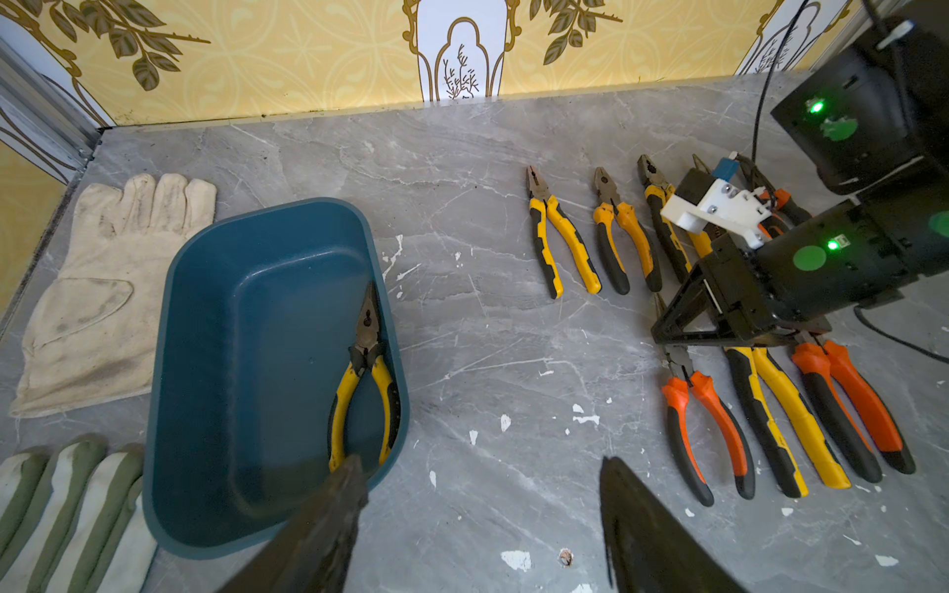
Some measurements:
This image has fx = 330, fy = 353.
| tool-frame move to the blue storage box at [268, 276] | 21.2 centimetres left, 5.5 centimetres down and 24.2 centimetres forward |
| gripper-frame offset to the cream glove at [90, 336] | 35.7 centimetres left, 8.8 centimetres down and 19.0 centimetres forward |
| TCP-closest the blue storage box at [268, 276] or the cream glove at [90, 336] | the blue storage box |
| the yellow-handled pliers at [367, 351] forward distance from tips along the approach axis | 17.3 centimetres |
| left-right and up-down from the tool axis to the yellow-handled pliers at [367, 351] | 9.6 centimetres left and 9.0 centimetres down |
